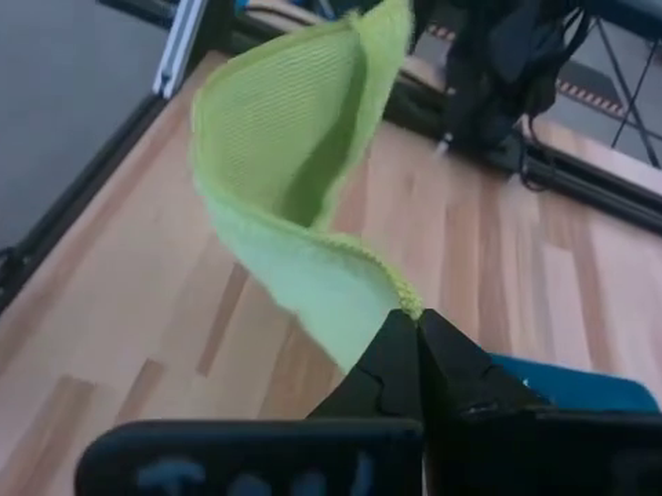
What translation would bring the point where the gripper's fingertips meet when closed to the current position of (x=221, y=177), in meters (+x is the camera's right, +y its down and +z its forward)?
(-0.056, -0.043, 0.048)

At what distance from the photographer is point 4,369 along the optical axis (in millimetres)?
300

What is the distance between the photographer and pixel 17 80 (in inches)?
17.53

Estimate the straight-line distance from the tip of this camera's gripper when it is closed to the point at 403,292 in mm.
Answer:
8

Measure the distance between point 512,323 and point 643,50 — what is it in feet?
15.30

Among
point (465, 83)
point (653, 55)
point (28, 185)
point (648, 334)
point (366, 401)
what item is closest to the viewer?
point (366, 401)

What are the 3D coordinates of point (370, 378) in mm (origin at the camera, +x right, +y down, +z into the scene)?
(6, 20, 70)

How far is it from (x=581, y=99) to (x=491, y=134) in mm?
2823

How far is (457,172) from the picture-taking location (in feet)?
1.82

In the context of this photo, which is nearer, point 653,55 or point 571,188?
point 571,188

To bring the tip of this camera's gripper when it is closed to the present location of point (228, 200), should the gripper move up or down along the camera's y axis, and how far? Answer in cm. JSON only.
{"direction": "up", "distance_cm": 3.4}

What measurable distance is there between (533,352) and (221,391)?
0.968 feet

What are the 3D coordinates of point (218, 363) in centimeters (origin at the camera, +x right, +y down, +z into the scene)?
(-8.3, 8.5, 33.9)

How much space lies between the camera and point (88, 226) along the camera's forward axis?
14.71 inches

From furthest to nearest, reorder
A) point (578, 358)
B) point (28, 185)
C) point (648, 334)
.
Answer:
point (648, 334), point (578, 358), point (28, 185)

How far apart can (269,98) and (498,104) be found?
454 millimetres

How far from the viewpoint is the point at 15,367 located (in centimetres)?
30.2

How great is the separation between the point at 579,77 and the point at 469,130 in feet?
10.18

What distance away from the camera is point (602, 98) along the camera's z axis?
2936 millimetres

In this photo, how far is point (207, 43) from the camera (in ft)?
1.76

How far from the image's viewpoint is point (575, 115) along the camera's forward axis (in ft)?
8.84

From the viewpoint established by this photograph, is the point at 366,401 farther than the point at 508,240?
No

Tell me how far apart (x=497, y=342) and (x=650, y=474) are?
417mm

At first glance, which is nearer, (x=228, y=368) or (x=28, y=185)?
(x=228, y=368)

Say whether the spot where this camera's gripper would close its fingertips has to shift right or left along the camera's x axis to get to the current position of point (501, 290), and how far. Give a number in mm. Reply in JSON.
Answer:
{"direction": "right", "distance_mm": 162}

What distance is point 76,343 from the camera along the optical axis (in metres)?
0.32

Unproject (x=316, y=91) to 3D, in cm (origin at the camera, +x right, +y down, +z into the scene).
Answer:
(-0.5, -5.7, 16.5)
